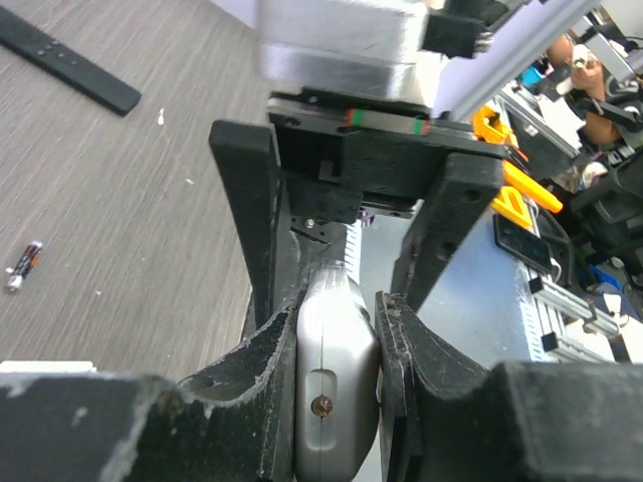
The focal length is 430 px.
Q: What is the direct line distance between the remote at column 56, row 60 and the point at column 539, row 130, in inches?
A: Approximately 49.7 in.
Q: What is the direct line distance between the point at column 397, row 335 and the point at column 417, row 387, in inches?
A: Approximately 1.2 in.
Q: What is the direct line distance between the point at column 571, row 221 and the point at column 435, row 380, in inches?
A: Approximately 122.3 in.
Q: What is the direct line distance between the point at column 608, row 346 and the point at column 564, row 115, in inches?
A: Approximately 32.0 in.
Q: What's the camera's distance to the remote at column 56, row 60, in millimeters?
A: Approximately 458 mm.
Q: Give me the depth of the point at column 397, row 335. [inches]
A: Approximately 3.8 in.
